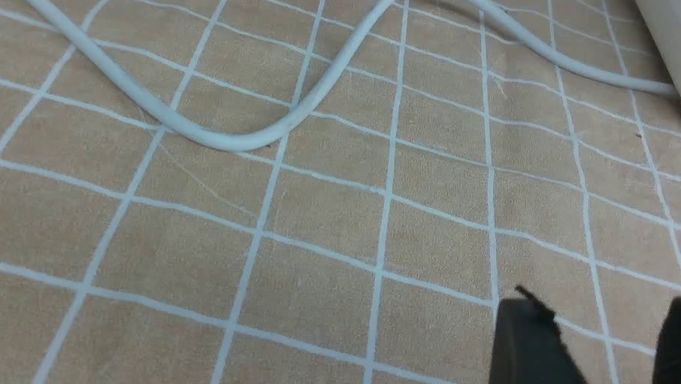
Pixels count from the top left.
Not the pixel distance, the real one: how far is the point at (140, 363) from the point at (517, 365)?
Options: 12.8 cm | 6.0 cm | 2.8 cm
12.8 cm
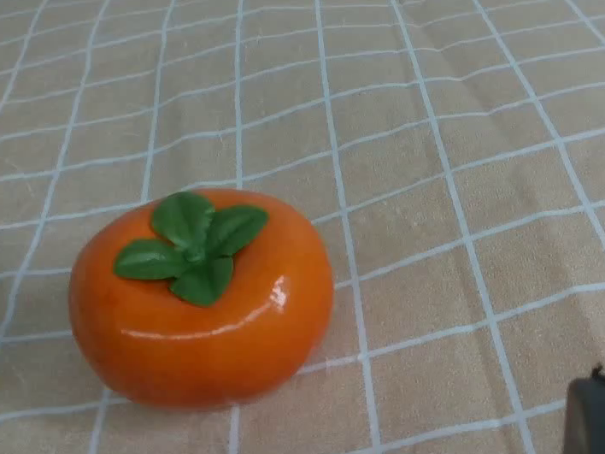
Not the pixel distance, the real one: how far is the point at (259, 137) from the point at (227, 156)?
2.0 cm
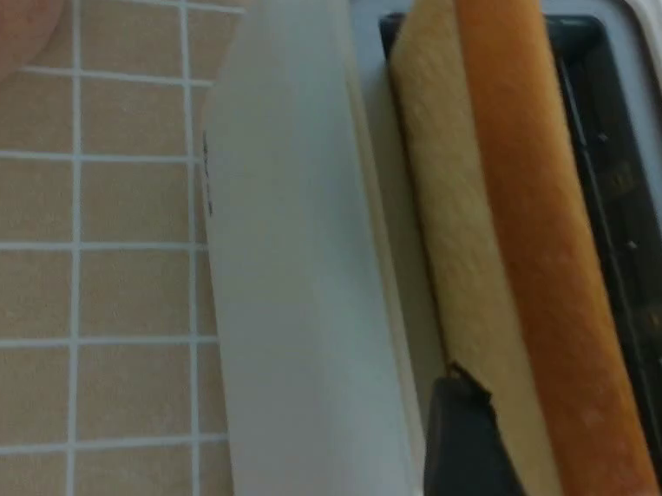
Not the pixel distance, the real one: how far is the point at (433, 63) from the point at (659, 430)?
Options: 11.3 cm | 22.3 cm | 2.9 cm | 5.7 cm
11.3 cm
